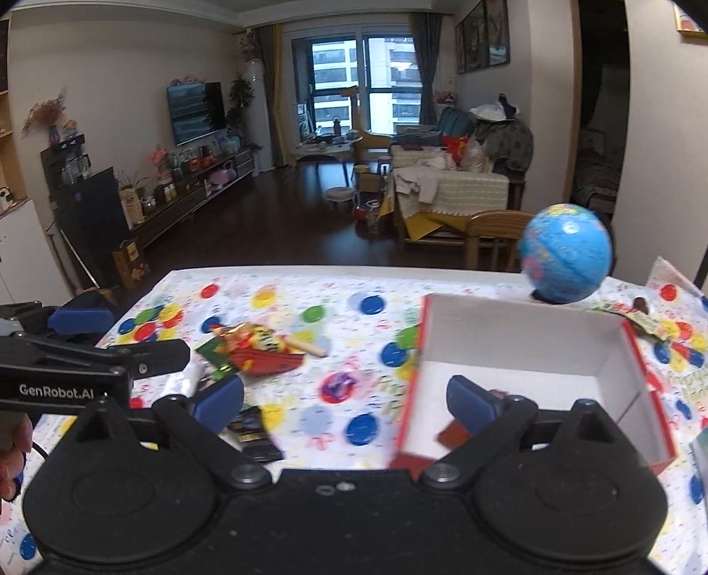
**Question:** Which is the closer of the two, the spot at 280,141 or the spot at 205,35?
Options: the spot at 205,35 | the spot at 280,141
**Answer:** the spot at 205,35

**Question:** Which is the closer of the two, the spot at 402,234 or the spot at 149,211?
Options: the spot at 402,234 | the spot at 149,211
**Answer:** the spot at 402,234

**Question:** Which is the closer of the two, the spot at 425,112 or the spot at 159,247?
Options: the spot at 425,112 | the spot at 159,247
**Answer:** the spot at 159,247

